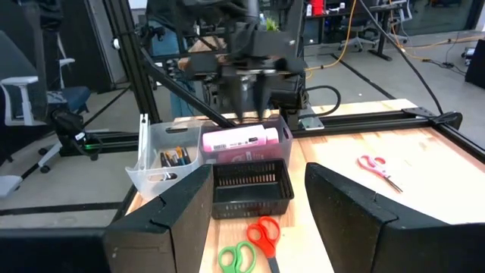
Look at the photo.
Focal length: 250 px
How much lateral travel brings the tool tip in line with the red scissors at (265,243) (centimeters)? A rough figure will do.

right 3 cm

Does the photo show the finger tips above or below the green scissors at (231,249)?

above

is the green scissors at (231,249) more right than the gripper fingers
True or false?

false

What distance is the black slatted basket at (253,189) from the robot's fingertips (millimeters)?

about 398 mm

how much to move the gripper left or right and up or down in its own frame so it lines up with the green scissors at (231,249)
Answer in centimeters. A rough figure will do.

left 3 cm; down 25 cm

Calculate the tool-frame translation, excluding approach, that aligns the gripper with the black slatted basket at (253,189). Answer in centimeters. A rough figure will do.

right 1 cm; down 22 cm

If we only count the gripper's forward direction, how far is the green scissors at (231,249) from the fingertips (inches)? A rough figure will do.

about 8 in

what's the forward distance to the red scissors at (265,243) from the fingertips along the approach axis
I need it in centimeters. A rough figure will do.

about 20 cm

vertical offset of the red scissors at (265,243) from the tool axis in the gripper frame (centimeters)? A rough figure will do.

down 24 cm

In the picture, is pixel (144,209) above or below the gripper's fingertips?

below

